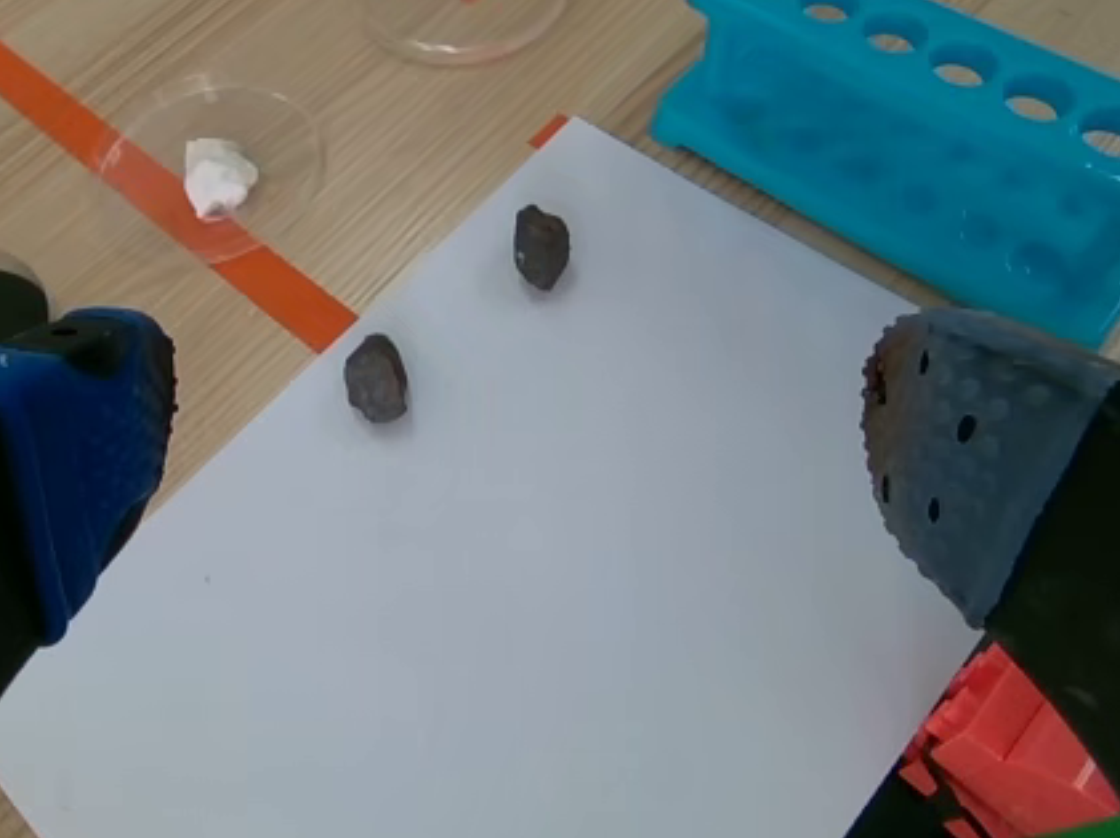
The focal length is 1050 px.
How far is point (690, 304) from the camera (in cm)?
35.5
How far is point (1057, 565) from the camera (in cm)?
9.2
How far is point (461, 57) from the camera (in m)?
0.427
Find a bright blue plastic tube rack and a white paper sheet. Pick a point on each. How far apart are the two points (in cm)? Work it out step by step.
Bright blue plastic tube rack: at (951, 139), depth ≈ 32.2 cm
White paper sheet: at (578, 658), depth ≈ 29.8 cm
Offset across the image ≈ 19.4 cm
Depth offset = 32.2 − 29.8 = 2.4 cm
Distance = √(offset across the image² + depth offset²) = √(19.4² + 2.4²) = 19.5 cm
